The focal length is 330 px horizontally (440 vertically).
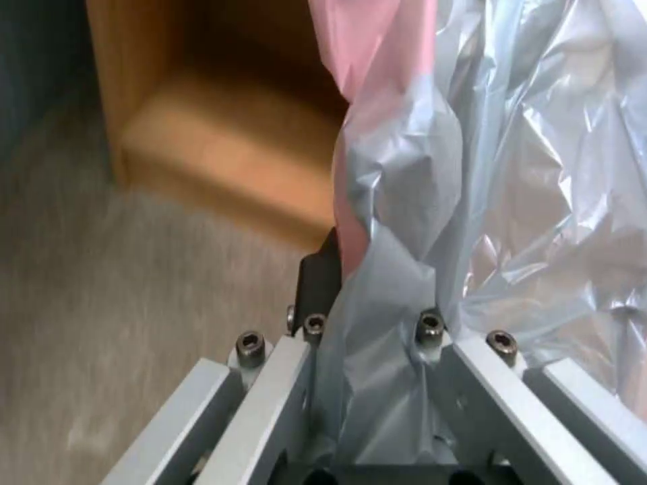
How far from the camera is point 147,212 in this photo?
0.443 meters

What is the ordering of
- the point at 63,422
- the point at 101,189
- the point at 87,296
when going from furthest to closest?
1. the point at 101,189
2. the point at 87,296
3. the point at 63,422

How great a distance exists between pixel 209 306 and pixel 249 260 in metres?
0.073

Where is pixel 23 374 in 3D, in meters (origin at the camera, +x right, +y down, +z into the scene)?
(-0.293, 0.098, 0.319)

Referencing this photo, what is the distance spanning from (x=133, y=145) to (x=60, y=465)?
263 mm

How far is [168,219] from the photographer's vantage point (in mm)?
447

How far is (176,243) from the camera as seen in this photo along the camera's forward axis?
0.435 meters

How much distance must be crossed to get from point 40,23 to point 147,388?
0.387 meters

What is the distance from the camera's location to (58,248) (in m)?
0.387

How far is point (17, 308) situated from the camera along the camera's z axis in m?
0.345

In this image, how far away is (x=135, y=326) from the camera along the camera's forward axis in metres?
0.375

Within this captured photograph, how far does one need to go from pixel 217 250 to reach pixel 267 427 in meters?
0.402

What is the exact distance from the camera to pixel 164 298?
399mm

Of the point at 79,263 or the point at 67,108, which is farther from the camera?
the point at 67,108

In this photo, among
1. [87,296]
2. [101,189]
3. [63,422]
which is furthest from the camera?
[101,189]

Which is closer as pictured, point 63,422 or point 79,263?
point 63,422

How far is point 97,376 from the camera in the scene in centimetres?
34.0

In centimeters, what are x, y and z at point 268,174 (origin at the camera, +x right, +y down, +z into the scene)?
(-7.2, -6.7, 43.4)

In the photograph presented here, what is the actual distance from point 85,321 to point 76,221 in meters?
0.109

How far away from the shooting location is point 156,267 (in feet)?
1.357

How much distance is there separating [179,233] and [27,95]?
0.241 m

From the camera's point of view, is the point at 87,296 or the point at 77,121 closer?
the point at 87,296

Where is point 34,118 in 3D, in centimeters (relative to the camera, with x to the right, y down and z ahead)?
(-40.0, -12.8, 45.1)
